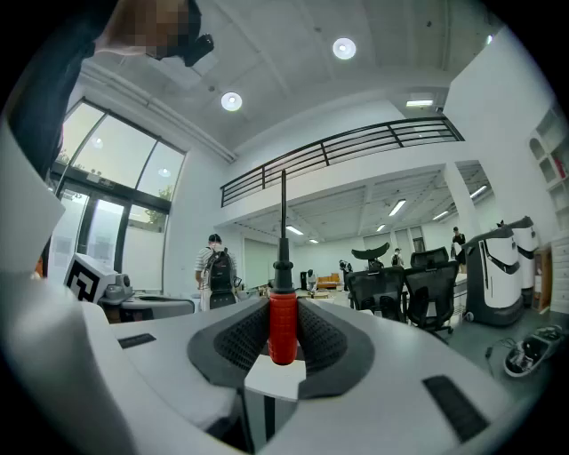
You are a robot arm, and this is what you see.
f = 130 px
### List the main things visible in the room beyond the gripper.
Office chairs, people, windows, balcony railing, ceiling lights, white machines

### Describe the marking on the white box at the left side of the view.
Black-and-white square marker pattern

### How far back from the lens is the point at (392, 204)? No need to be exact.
The point at (392, 204) sits about 330 cm away.

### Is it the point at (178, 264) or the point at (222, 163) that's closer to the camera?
The point at (178, 264) is nearer the lens.

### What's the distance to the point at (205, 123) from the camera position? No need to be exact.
308 cm or so.

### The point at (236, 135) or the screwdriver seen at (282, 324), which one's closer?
It's the screwdriver seen at (282, 324).

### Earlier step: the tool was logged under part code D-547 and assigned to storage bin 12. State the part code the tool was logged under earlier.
The tool was logged under part code D-547.

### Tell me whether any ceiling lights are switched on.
Yes, several are lit.

